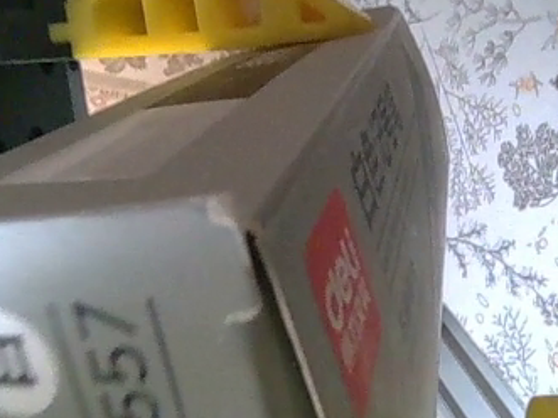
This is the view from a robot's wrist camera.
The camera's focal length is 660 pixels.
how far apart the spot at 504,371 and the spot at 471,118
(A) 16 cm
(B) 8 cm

A

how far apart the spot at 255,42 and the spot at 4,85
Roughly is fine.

6 cm

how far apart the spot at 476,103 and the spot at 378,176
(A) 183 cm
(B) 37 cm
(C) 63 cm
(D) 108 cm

B

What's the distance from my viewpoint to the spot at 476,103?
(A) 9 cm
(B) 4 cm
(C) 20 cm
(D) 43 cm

D

